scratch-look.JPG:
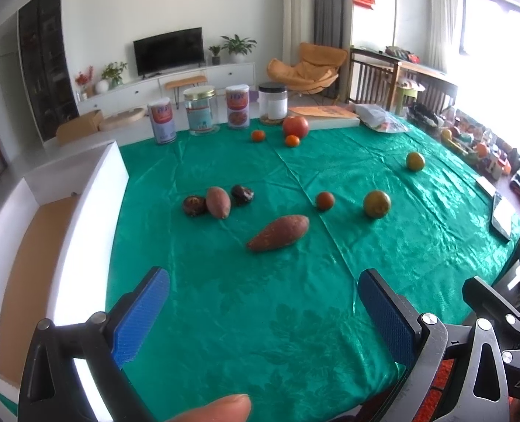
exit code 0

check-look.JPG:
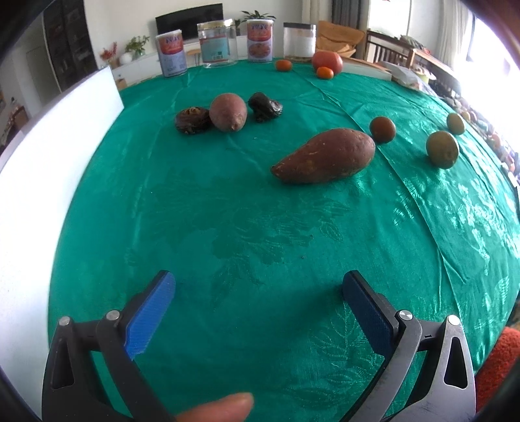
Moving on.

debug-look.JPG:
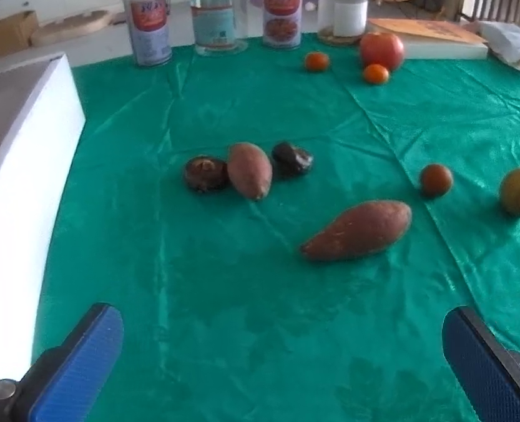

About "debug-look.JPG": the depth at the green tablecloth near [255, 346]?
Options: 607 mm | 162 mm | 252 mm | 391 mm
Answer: 252 mm
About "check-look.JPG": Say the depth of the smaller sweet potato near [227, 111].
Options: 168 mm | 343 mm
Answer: 168 mm
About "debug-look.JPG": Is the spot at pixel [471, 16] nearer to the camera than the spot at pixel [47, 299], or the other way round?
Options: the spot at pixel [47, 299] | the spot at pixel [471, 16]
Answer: the spot at pixel [47, 299]
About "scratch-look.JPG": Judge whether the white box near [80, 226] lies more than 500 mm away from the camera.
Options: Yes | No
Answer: No
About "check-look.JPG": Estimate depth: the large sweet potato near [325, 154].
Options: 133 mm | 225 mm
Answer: 133 mm
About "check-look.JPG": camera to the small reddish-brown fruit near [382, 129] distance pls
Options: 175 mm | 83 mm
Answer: 175 mm
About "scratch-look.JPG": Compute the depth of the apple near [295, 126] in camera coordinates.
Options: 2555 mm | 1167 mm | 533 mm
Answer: 533 mm
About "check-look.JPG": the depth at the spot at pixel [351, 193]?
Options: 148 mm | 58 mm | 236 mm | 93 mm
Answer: 148 mm
